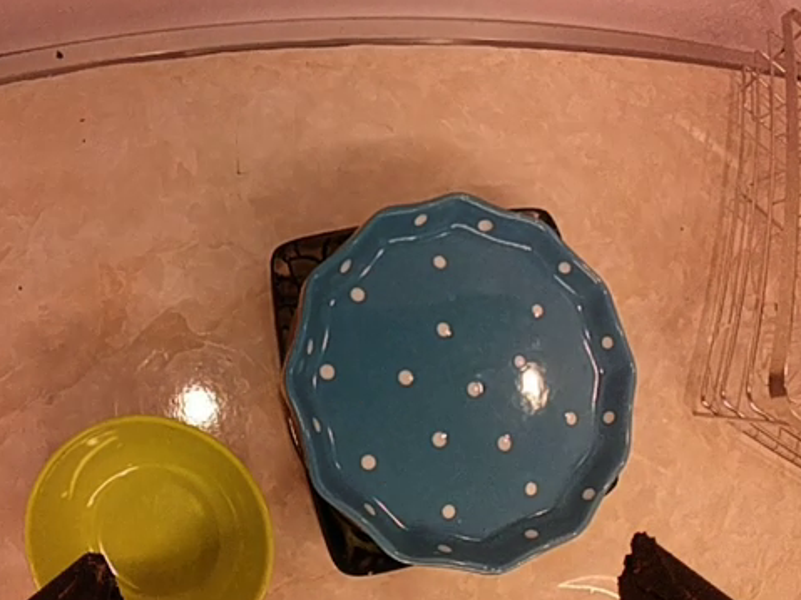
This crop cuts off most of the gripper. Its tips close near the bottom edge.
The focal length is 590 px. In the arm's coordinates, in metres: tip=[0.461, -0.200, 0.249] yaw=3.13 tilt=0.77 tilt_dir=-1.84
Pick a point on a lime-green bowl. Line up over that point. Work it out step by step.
Lime-green bowl: pixel (149, 538)
Where the gripper would land: (266, 500)
Offset right in the image ≈ -0.062 m
Offset up in the image ≈ -0.020 m
Image right, in the arm's axes = (cos(yaw), sin(yaw)) = (cos(3.13), sin(3.13)) = (-1.000, 0.012)
Image up, in the arm's axes = (-sin(yaw), cos(yaw)) = (-0.012, -1.000)
Move = offset right × image right + offset up × image up = -0.062 × (-1.000, 0.012) + (-0.020) × (-0.012, -1.000) = (0.062, 0.019) m
New position = tip + move = (0.461, -0.200) + (0.062, 0.019) = (0.523, -0.181) m
Distance to move = √(0.062² + 0.019²) = 0.065 m
Lined up already (within 0.02 m)? 0.065 ≥ 0.02, so no
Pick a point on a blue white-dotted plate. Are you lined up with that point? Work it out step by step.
Blue white-dotted plate: pixel (460, 380)
Where the gripper would land: (266, 500)
Offset right in the image ≈ 0.095 m
Offset up in the image ≈ 0.063 m
Image right, in the arm's axes = (cos(yaw), sin(yaw)) = (cos(3.13), sin(3.13)) = (-1.000, 0.012)
Image up, in the arm's axes = (-sin(yaw), cos(yaw)) = (-0.012, -1.000)
Move = offset right × image right + offset up × image up = 0.095 × (-1.000, 0.012) + 0.063 × (-0.012, -1.000) = (-0.096, -0.062) m
New position = tip + move = (0.461, -0.200) + (-0.096, -0.062) = (0.365, -0.262) m
Distance to move = √((-0.096)² + (-0.062)²) = 0.114 m
Lined up (within 0.02 m)? 0.114 ≥ 0.02, so no
